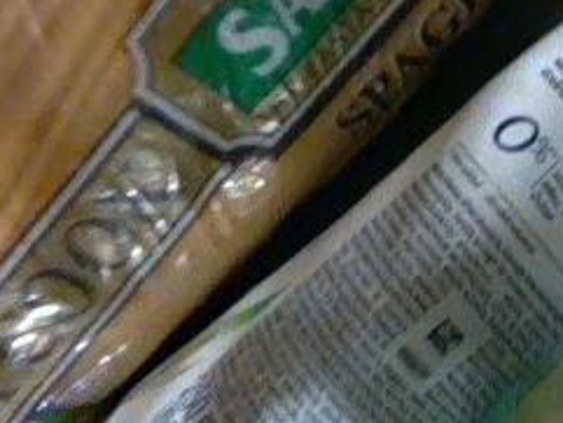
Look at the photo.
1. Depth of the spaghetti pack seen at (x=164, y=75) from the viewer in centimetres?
10.1 centimetres
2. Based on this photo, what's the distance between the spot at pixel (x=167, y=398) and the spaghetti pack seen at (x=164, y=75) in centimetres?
4.9 centimetres
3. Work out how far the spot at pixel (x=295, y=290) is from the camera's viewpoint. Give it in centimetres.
11.1 centimetres
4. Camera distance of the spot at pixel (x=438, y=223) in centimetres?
10.1 centimetres
